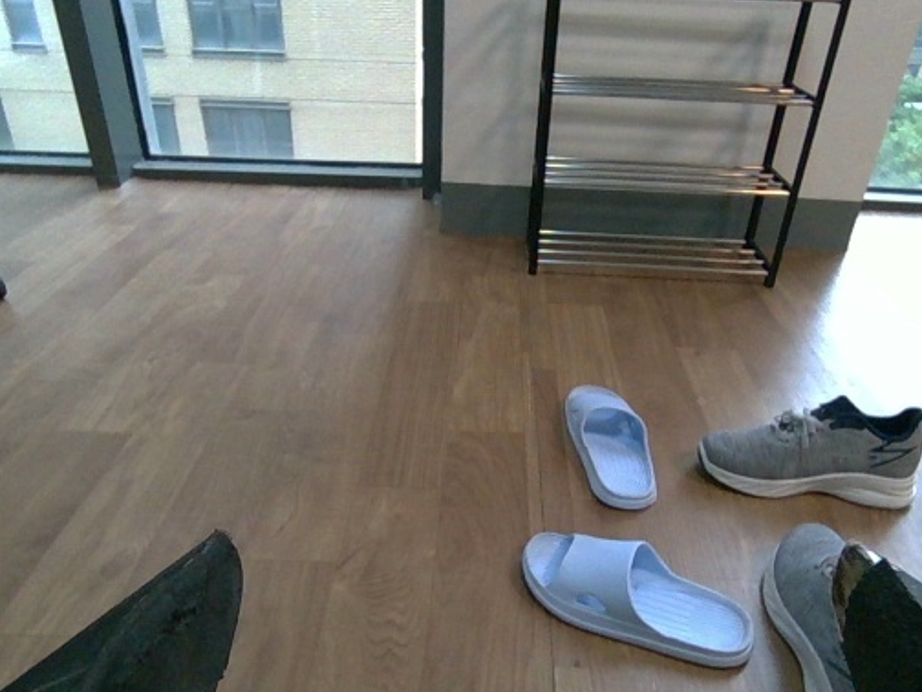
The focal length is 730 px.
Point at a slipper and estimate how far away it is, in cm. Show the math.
Location: (606, 586)
Edges: (523, 559), (753, 627)
Size in the image = sqrt((753 - 523)**2 + (627 - 559)**2) = 240 px
Physical size ~ 23.2 cm
Depth = focal length * physical size / size in the image = 730 * 23.2 / 240 = 70.6 cm
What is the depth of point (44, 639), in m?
0.69
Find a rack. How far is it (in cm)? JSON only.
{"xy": [553, 248], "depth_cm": 158.8}
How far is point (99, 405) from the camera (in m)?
1.05
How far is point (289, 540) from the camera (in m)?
0.81
